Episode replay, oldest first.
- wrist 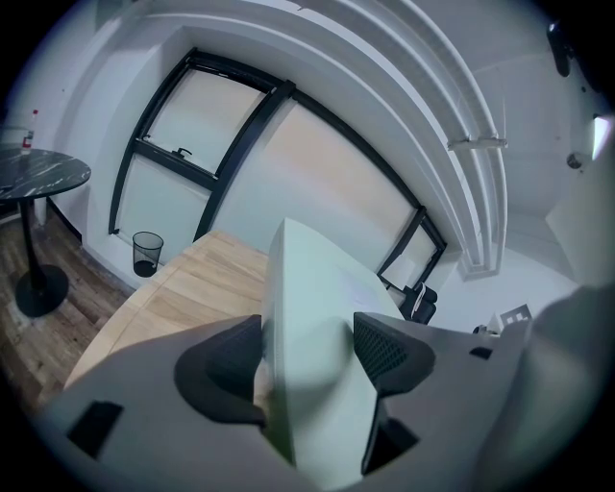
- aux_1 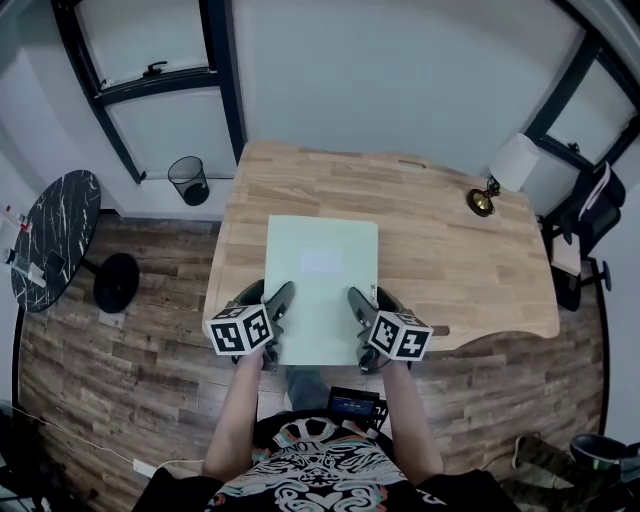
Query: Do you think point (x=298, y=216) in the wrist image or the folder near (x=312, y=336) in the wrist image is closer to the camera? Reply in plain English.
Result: That would be the folder near (x=312, y=336) in the wrist image.
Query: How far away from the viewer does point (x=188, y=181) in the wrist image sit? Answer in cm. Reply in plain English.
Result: Approximately 74.2 cm.
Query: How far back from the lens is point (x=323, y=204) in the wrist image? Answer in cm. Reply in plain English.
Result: Roughly 104.8 cm.
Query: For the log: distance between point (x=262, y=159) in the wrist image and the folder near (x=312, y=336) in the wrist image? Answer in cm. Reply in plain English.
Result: roughly 104.2 cm
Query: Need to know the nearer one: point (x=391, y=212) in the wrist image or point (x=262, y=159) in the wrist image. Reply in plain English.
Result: Point (x=262, y=159) in the wrist image is closer to the camera.
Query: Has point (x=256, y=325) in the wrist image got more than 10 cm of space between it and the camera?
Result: Nope
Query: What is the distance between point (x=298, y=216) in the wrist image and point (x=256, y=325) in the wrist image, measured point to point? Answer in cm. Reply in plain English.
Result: Just about 99.6 cm.
